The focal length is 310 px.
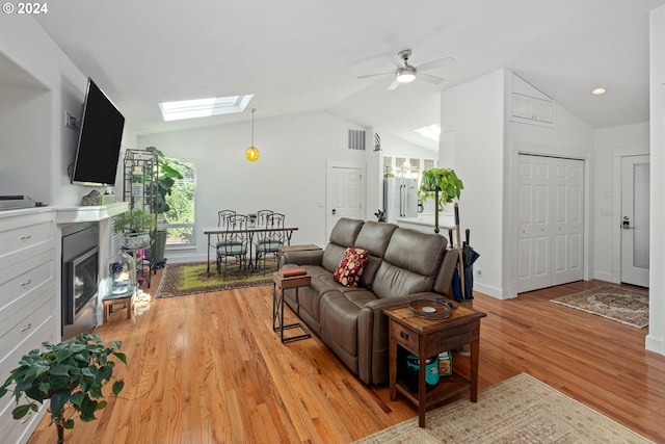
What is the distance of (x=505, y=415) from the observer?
196 cm

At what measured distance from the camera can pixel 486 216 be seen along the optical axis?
439 centimetres

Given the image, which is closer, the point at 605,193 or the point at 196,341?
the point at 196,341

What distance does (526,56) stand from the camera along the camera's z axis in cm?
384

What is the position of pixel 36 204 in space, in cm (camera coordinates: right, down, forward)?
(-206, -12, 216)

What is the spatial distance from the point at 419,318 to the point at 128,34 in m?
2.96

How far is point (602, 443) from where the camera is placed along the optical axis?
1.73 meters

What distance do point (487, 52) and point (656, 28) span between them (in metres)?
1.45

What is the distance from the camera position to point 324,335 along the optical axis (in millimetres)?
2764

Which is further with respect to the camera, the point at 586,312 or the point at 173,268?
the point at 173,268

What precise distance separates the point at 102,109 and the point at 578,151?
252 inches

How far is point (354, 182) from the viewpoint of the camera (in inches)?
313

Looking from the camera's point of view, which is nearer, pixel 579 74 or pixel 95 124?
pixel 95 124

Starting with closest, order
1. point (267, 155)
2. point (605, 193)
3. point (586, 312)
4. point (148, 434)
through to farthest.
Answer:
point (148, 434) < point (586, 312) < point (605, 193) < point (267, 155)

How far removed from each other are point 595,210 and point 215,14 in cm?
621

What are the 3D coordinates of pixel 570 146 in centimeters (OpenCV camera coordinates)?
(375, -119, 489)

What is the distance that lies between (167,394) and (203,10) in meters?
2.74

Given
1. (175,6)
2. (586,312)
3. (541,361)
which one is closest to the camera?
(175,6)

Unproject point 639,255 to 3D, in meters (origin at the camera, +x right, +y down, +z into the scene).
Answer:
(4.72, 0.51, 4.78)

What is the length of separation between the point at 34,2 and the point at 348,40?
8.05 ft

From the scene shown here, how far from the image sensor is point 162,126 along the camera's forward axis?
5555 millimetres

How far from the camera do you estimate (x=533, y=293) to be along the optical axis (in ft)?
14.7

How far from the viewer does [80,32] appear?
2.28m
